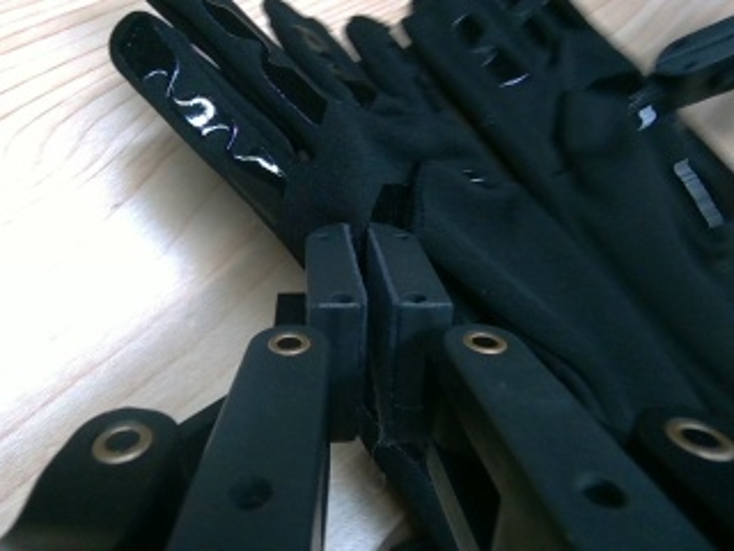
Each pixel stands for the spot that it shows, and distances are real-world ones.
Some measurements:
point 716,70 to point 125,317 straight line	0.223 meters
foreground pick, point 125,317 vs point 707,60	Point 125,317
depth reading for point 700,281	0.162 meters
closest to lens, point 232,118 or point 716,70	Point 232,118
